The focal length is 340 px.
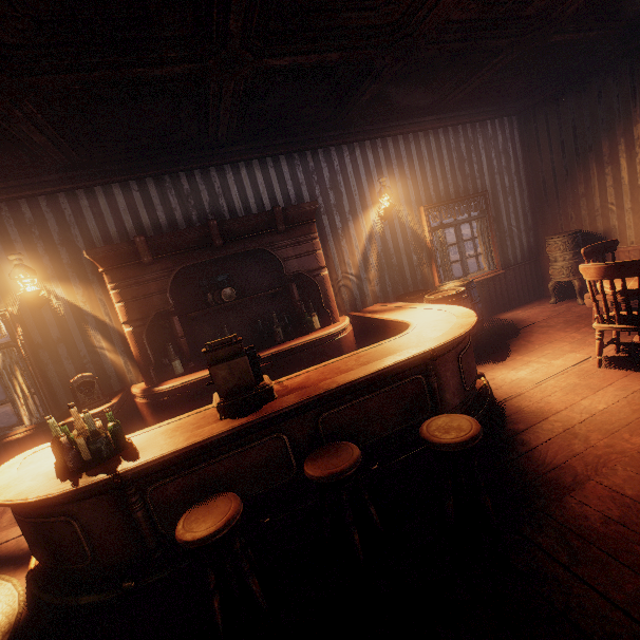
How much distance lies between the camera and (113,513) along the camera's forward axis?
2395 millimetres

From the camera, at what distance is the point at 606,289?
3.99 m

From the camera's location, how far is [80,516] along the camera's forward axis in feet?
7.78

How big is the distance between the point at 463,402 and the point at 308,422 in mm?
1689

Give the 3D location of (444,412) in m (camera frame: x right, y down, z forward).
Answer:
(1.20, 0.90, 3.28)

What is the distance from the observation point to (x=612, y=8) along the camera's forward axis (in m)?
4.08

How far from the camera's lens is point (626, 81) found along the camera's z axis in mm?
5178

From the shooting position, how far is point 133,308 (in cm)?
450

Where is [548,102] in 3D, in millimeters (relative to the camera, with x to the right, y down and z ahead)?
(4199, -3980, 6250)

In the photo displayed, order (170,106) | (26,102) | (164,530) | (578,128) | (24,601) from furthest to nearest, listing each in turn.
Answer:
(578,128) → (170,106) → (26,102) → (24,601) → (164,530)

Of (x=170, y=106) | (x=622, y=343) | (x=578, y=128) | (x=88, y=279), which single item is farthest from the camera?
(x=578, y=128)

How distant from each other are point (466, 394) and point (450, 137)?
17.0 feet

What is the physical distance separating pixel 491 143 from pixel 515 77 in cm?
138

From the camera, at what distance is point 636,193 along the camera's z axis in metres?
5.47

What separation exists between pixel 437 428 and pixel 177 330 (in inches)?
147

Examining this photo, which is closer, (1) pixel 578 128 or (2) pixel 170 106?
(2) pixel 170 106

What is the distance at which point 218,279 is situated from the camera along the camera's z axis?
4.82 meters

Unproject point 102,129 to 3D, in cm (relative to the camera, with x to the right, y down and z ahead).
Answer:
(-234, -205, 365)

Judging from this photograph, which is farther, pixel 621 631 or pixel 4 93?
pixel 4 93

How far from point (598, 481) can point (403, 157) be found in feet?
18.1

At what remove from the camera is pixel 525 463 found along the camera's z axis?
275cm

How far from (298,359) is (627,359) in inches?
156

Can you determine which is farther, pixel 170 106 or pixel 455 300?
pixel 455 300
